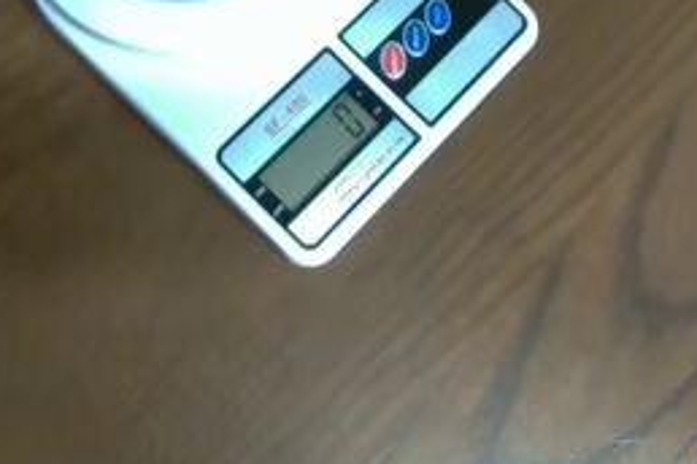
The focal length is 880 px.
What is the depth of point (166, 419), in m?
0.34
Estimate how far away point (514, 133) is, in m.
0.38
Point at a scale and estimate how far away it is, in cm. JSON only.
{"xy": [303, 76], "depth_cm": 36.6}
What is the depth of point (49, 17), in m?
0.37
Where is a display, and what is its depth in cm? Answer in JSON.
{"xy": [347, 125], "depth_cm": 36.4}
